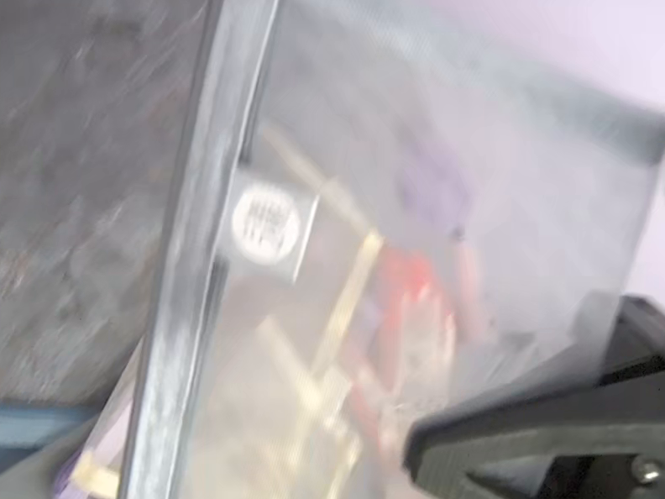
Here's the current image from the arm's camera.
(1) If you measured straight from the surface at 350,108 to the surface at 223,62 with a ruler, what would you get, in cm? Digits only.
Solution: 2.6
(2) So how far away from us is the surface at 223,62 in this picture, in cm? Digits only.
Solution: 10.8
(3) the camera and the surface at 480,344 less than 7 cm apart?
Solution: No.
